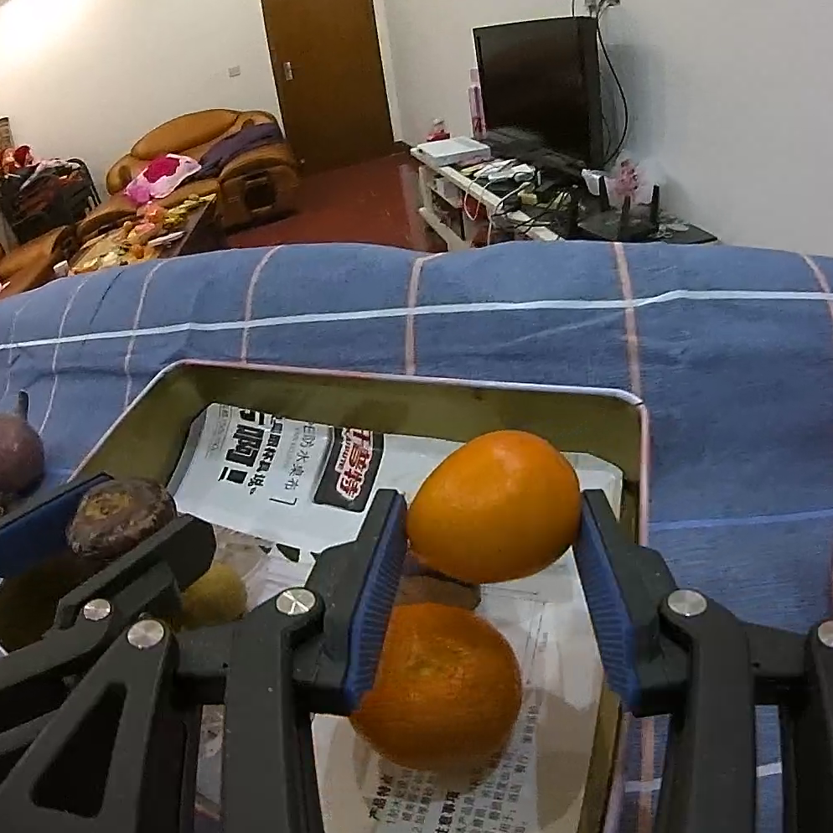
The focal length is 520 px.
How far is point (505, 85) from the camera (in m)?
1.65
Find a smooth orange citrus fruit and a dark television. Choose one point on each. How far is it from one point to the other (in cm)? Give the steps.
Smooth orange citrus fruit: pixel (494, 507), depth ~ 10.5 cm
Dark television: pixel (539, 80), depth ~ 144.3 cm
Difference in the image plane ~ 96.4 cm
Depth difference = 144.3 - 10.5 = 133.8 cm
Straight-line distance = sqrt(difference in the image plane**2 + depth difference**2) = sqrt(96.4**2 + 133.8**2) = 164.9 cm
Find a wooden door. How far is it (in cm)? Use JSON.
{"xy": [325, 46], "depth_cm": 345.6}
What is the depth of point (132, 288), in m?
0.26
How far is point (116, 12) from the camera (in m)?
2.50
